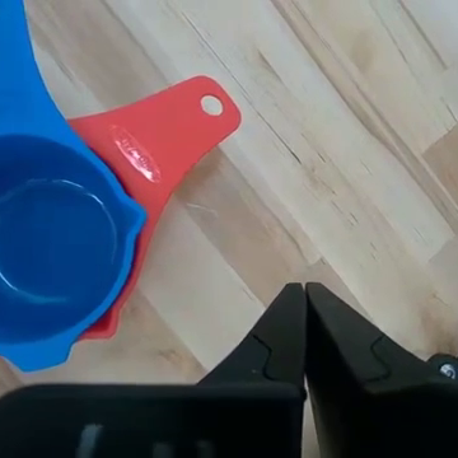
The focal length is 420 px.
On a mirror-reversed display of this view, which side of the glossy blue cup near (10,248) would the red cup near (163,127) show up on, left or right?
left
If the robot clears objects from left to right in the image, which does it pick first, the glossy blue cup near (10,248) or the red cup near (163,127)?
the glossy blue cup
